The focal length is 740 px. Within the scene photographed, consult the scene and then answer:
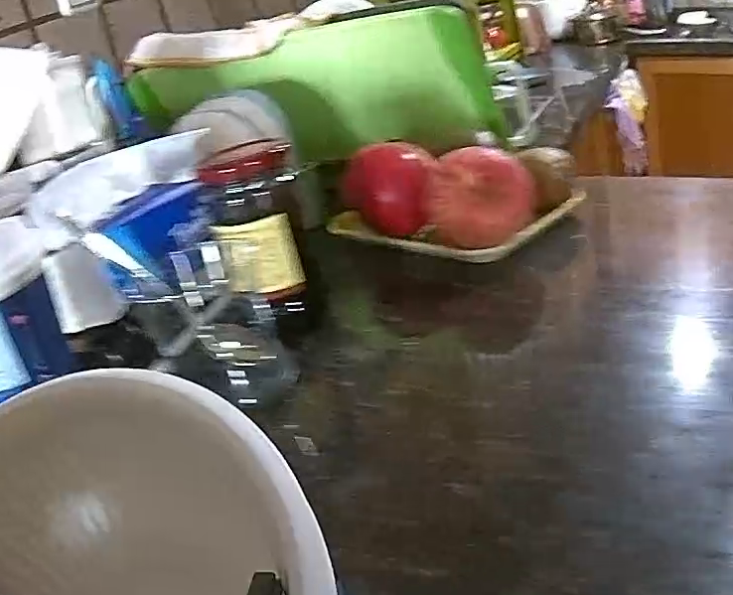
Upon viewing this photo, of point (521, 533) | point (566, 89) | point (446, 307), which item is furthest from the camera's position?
point (566, 89)

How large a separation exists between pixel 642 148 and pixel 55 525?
1.953 m

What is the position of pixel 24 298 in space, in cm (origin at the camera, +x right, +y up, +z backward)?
(-18.3, 0.4, -37.0)

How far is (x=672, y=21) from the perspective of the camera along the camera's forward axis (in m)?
2.386

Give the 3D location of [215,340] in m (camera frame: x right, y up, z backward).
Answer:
(-0.089, -0.024, -0.432)

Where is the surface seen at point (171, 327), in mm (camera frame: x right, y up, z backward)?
(-116, -16, -435)

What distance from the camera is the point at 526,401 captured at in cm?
37.8

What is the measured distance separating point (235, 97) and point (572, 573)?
532 mm

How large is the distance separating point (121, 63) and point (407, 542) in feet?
3.501

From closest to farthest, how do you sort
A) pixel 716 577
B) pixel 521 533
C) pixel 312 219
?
pixel 716 577 < pixel 521 533 < pixel 312 219

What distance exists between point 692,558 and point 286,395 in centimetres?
25.3

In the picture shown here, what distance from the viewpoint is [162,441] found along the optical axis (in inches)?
6.43

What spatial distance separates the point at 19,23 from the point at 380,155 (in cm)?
71.0

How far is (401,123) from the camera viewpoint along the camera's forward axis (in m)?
0.729

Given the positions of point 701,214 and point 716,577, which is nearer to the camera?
point 716,577

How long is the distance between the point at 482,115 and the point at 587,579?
1.671 feet

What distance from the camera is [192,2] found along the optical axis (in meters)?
1.293

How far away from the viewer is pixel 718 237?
0.507 metres

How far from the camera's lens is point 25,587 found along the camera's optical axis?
0.527 ft

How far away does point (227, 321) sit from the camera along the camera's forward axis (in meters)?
0.456

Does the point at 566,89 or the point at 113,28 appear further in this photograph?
the point at 566,89

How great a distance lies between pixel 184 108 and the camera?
2.628 feet

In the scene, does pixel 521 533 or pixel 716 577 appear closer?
pixel 716 577
